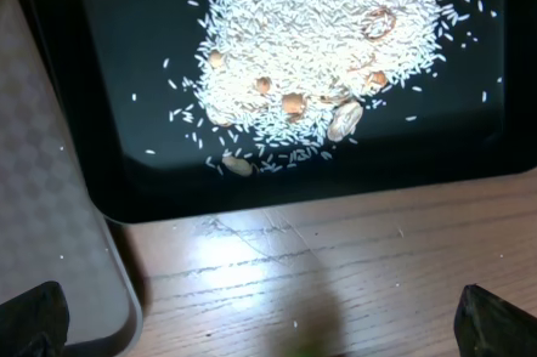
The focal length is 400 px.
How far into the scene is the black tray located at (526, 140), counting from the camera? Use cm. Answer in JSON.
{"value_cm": 23.1}
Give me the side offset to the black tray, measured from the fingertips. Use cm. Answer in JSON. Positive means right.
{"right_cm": 15.9}
